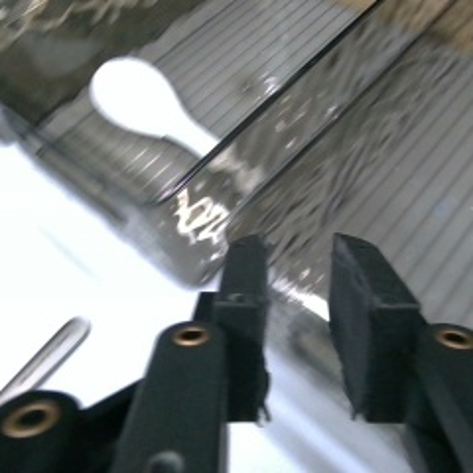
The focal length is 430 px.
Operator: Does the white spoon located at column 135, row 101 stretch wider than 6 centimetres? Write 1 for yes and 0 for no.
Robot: 0
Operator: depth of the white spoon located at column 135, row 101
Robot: About 263 millimetres
